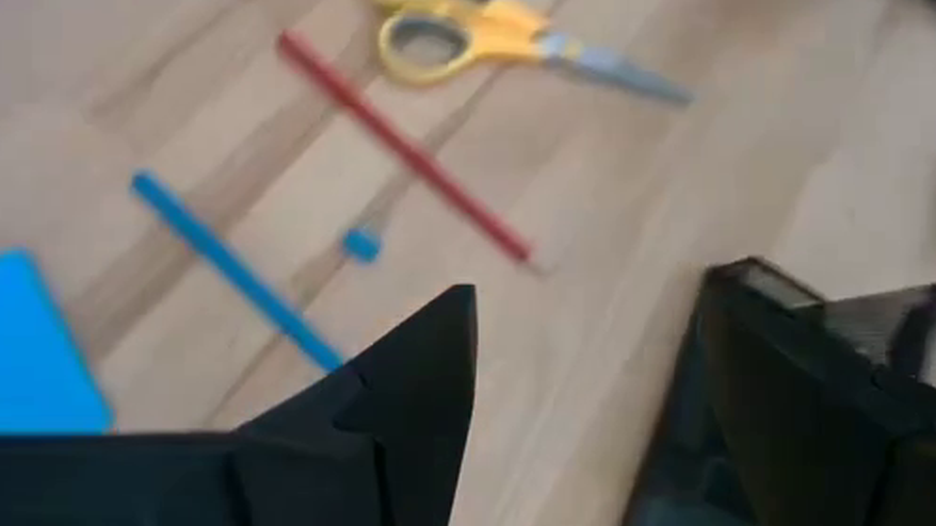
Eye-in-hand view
> In image coordinates where x increases rightward, what sign, positive or negative, does the horizontal displacement from the blue notepad seen at column 6, row 379 to the blue pencil seen at column 149, row 189 have?
Options: negative | positive
positive
> If the blue notepad seen at column 6, row 379 shifted slightly right in the frame, would the horizontal distance between the blue notepad seen at column 6, row 379 and the blue pencil seen at column 149, row 189 shrink?
Options: no | yes
yes
